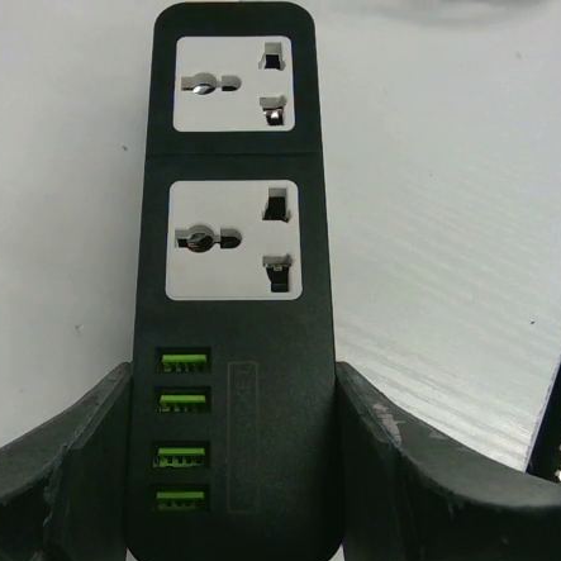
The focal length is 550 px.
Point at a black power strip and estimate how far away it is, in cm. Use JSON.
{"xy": [233, 507], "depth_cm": 12.1}
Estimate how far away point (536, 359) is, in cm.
18.4
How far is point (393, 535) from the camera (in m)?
0.087
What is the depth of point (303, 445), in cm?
12.4
